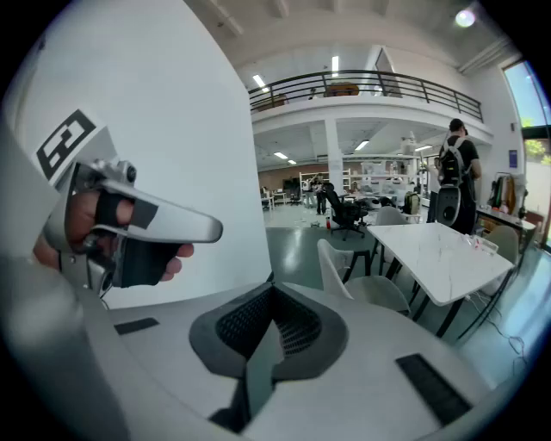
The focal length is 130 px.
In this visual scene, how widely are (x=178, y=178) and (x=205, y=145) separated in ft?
0.879

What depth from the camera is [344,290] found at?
39.4cm

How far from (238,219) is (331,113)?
9.406 ft

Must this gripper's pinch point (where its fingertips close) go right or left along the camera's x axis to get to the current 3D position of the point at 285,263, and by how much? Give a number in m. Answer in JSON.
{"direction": "right", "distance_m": 0.148}

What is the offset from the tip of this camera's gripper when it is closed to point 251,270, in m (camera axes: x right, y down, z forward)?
(-0.197, 0.391, 0.959)

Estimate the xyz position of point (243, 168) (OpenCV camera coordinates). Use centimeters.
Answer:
(-25.9, -40.7, 98.7)

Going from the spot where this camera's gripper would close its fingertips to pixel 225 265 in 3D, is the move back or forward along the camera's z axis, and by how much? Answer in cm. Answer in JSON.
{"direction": "forward", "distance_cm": 66.9}

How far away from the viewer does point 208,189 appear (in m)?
0.663

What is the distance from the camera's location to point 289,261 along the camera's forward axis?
184.4cm

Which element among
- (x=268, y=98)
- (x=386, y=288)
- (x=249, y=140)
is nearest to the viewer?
(x=386, y=288)

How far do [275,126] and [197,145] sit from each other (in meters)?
2.637

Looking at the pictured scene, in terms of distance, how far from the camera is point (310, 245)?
220.8cm

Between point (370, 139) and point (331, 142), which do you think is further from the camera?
point (370, 139)

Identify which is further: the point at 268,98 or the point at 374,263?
the point at 268,98

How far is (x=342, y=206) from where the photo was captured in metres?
2.039

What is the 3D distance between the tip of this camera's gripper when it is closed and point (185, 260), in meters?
0.590

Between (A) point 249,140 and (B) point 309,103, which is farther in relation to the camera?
(B) point 309,103

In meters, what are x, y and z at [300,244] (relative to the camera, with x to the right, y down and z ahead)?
(0.443, 0.454, 2.315)

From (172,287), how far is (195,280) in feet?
0.419

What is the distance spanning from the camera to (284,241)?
252.6 cm

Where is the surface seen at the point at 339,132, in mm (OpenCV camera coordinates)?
(1923, -2616, 3257)

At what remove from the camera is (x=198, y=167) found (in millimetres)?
592

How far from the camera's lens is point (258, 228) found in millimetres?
1218

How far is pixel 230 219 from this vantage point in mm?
834

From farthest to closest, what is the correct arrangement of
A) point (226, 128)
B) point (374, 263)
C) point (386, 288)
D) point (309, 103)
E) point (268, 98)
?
point (268, 98), point (309, 103), point (374, 263), point (226, 128), point (386, 288)

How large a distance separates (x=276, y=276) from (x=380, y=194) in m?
2.619

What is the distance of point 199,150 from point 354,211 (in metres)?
2.302
